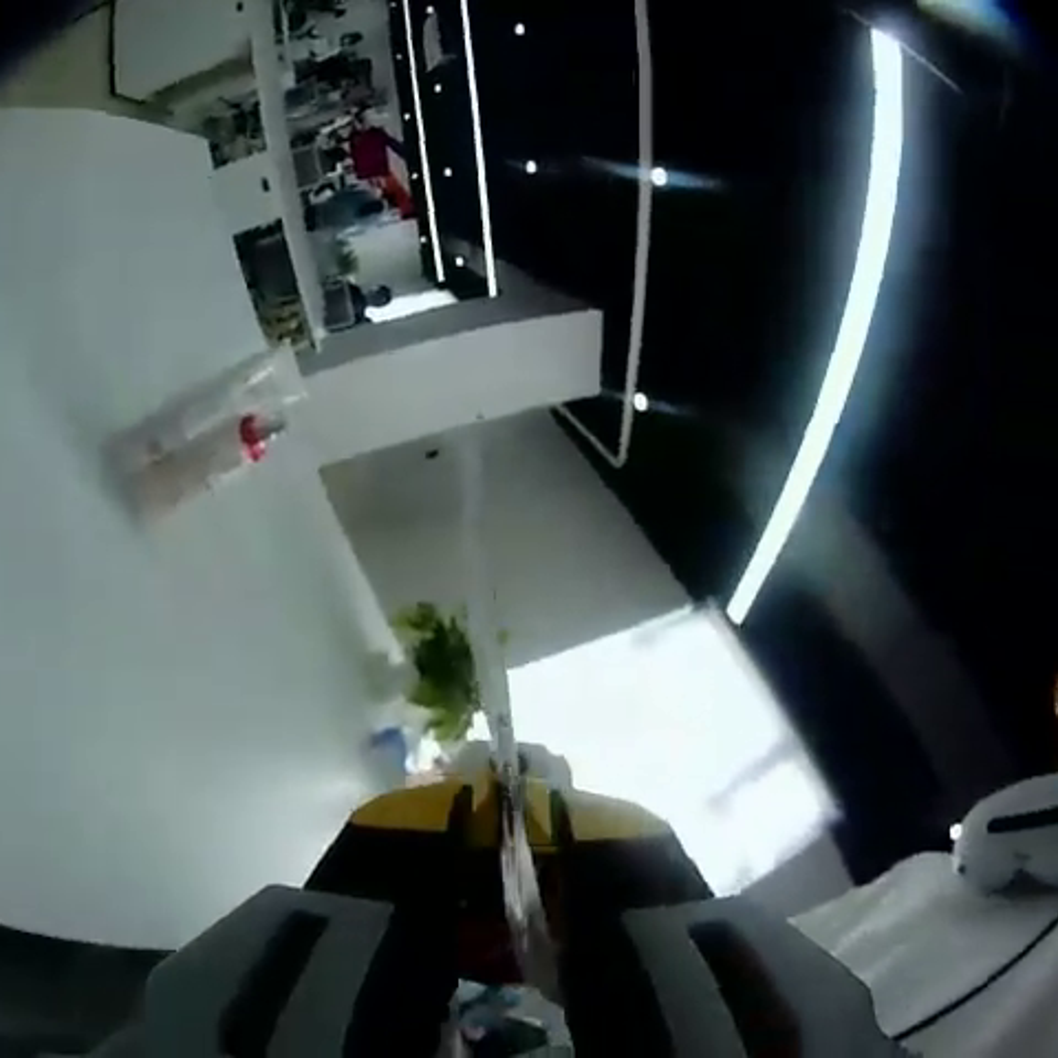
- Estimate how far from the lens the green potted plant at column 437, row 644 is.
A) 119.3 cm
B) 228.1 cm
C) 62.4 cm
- A
